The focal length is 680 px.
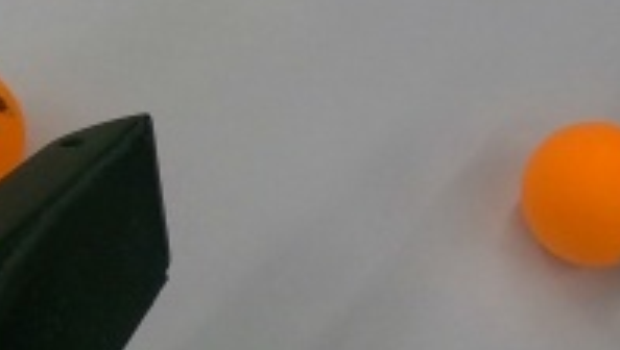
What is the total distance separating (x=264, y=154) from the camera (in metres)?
0.205

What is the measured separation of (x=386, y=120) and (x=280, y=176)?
4.0 cm

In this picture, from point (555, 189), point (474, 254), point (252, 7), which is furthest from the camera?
point (252, 7)

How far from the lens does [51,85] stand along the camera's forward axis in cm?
21.3

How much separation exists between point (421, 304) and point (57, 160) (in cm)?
12.2

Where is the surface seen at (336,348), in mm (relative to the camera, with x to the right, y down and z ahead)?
(8, 44, 177)

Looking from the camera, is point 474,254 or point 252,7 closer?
point 474,254

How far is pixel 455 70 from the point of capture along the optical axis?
0.228m

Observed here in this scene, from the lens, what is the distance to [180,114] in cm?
21.1

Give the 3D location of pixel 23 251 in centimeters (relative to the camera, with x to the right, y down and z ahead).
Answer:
(-2.7, 0.7, 6.9)

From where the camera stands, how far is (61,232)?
0.246 ft

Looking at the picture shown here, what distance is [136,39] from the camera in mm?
225

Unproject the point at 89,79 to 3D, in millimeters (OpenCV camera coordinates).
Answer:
(-65, -29, 215)

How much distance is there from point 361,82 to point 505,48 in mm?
57

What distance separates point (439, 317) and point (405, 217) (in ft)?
0.102

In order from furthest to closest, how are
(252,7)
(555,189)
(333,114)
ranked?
(252,7) > (333,114) > (555,189)

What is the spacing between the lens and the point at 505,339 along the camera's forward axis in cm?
18.0

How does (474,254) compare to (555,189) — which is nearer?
(555,189)

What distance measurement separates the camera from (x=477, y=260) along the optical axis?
192 mm

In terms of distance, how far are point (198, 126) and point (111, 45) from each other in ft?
0.137

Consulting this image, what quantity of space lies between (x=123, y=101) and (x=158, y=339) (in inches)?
2.92

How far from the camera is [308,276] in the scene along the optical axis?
0.611ft

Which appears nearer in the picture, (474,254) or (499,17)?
(474,254)
